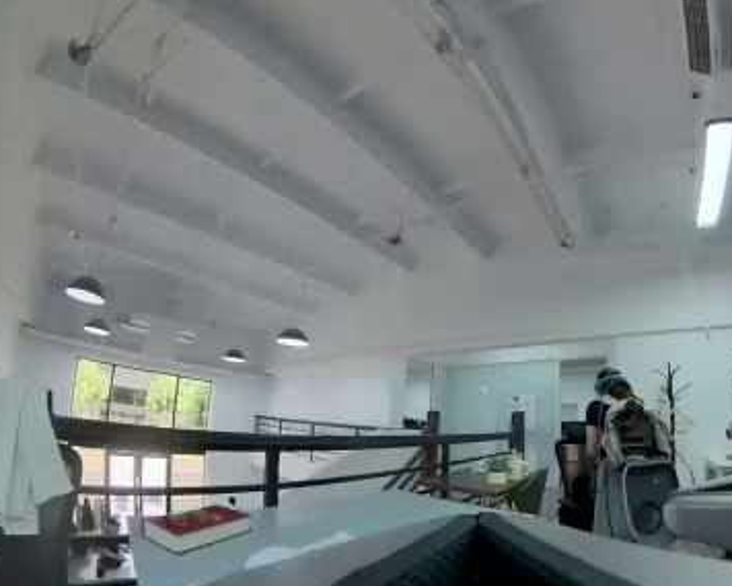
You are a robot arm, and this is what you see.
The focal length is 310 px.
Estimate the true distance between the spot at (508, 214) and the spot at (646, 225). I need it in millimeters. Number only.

1775

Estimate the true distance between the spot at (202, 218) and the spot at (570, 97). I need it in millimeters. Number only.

4769

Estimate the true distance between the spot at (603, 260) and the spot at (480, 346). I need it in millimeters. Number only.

2086

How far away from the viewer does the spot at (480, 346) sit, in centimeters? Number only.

411.4

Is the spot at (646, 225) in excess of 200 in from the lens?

Nope

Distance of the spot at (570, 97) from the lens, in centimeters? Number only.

208.3

